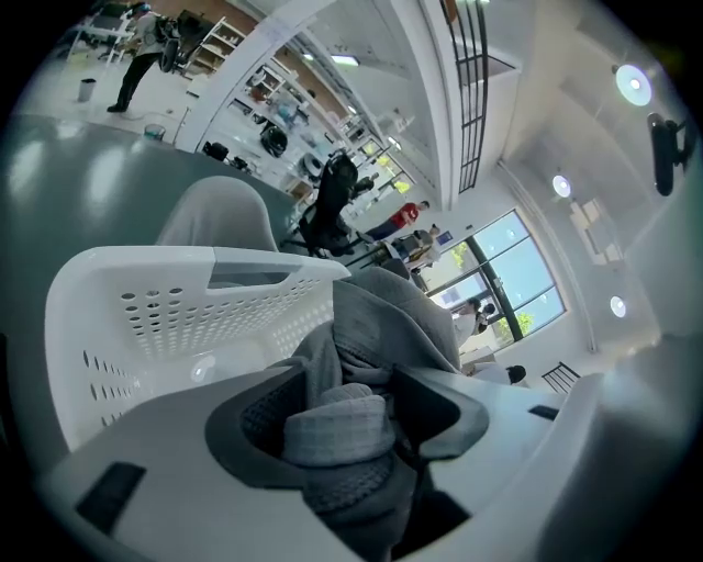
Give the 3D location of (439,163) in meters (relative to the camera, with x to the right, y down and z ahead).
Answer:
(1.740, -2.377, 2.611)

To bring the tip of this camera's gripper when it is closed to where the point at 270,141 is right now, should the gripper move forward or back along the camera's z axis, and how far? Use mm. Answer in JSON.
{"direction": "forward", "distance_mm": 1457}

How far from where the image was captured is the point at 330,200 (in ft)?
4.073

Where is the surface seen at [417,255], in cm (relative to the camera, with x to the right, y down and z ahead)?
(158.4, -69.1, 374.9)

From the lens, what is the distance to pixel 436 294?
13.449 feet

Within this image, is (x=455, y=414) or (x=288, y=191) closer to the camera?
(x=455, y=414)

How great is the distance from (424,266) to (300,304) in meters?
4.226

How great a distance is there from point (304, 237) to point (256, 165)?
1.478 meters

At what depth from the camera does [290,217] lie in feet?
7.039

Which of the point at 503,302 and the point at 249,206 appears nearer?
the point at 249,206

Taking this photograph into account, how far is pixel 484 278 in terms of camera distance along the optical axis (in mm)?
3574

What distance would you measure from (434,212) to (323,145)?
3497 mm

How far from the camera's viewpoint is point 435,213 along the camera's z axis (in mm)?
4076

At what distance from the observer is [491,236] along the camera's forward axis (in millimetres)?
3481

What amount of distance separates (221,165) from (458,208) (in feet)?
16.683

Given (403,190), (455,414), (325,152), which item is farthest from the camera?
(403,190)

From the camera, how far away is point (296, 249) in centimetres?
188.4

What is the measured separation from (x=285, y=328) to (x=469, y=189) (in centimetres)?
549.3

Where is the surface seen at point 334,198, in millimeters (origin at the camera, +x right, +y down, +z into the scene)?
(-124, -664, 1195)

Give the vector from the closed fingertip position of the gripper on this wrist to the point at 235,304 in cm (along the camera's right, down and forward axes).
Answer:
(-12.7, -3.3, 4.2)

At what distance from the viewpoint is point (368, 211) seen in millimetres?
4535

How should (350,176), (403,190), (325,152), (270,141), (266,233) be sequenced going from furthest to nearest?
(403,190) > (325,152) > (270,141) > (350,176) > (266,233)

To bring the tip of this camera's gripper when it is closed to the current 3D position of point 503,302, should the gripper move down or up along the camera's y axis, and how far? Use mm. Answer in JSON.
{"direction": "down", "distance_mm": 400}

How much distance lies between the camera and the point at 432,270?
420.4cm

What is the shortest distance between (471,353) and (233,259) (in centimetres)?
450.7

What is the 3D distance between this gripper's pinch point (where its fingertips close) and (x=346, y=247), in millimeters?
1651

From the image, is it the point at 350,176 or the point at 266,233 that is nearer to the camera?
the point at 266,233
